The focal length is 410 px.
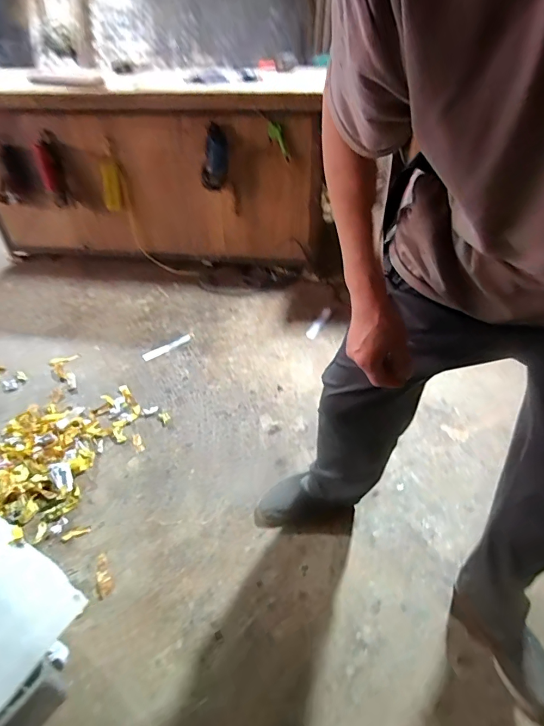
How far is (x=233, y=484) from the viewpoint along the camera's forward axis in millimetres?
1179

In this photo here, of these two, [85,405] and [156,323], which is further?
[156,323]

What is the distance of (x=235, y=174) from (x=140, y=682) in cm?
178.9

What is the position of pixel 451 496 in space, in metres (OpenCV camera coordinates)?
(0.502, 0.374, 1.139)

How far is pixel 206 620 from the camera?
3.010 ft

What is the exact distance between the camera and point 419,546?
3.408 ft

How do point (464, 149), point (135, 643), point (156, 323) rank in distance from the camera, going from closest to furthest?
point (464, 149), point (135, 643), point (156, 323)

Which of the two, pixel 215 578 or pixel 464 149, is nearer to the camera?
pixel 464 149

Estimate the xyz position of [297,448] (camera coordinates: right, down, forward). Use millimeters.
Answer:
(79, 267, 1270)

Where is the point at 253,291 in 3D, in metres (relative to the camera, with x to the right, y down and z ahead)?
(-0.095, -0.362, 2.060)

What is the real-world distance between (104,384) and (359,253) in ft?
4.374

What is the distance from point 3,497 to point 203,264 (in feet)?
4.801

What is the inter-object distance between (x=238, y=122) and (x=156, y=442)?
4.216 ft

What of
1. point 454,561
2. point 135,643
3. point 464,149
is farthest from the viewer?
point 454,561

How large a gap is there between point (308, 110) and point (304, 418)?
1.253 metres

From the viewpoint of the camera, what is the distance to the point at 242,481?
1.187m

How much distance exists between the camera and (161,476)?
4.026ft

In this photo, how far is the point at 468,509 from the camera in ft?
3.601

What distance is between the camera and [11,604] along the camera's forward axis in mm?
802

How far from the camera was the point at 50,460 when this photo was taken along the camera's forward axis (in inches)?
47.87

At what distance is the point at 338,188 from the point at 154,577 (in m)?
0.971

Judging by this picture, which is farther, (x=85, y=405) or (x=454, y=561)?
(x=85, y=405)

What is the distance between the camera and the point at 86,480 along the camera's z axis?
1214 mm
